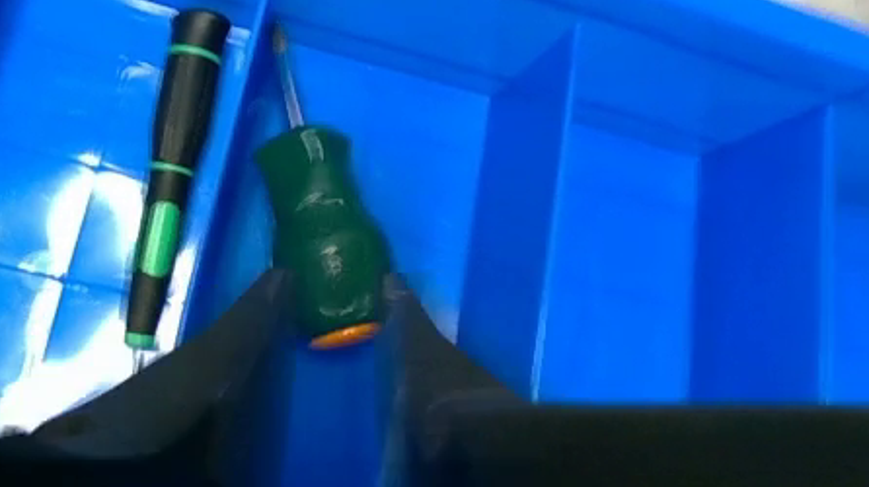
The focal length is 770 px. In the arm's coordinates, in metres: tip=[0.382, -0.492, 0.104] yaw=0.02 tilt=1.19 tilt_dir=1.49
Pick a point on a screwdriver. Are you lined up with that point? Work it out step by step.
Screwdriver: at (332, 248)
Where the gripper would land if it went straight down: (302, 314)
Offset right in the picture: about 0.009 m
Offset up in the picture: about 0.020 m
Picture right, in the arm's axes = (cos(yaw), sin(yaw)) = (cos(0.02), sin(0.02)) = (1.000, 0.020)
Picture up, in the arm's axes = (-sin(yaw), cos(yaw)) = (-0.020, 1.000)
Move = offset right * picture right + offset up * picture up = 0.009 * (1.000, 0.020) + 0.020 * (-0.020, 1.000) = (0.009, 0.020) m
New position = tip + move = (0.382, -0.492) + (0.009, 0.020) = (0.391, -0.472) m
Distance to move = sqrt(0.009^2 + 0.020^2) = 0.022 m
Lined up (within 0.02 m)? 0.022 >= 0.02, so no
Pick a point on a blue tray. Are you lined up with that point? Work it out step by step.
Blue tray: at (649, 180)
Where the gripper would land if it went straight down: (302, 314)
Offset right in the picture: about 0.129 m
Offset up in the picture: about 0.058 m
Picture right, in the arm's axes = (cos(yaw), sin(yaw)) = (cos(0.02), sin(0.02)) = (1.000, 0.020)
Picture up, in the arm's axes = (-sin(yaw), cos(yaw)) = (-0.020, 1.000)
Move = offset right * picture right + offset up * picture up = 0.129 * (1.000, 0.020) + 0.058 * (-0.020, 1.000) = (0.128, 0.061) m
New position = tip + move = (0.382, -0.492) + (0.128, 0.061) = (0.510, -0.431) m
Distance to move = sqrt(0.128^2 + 0.061^2) = 0.142 m
Lined up (within 0.02 m)? 0.142 >= 0.02, so no
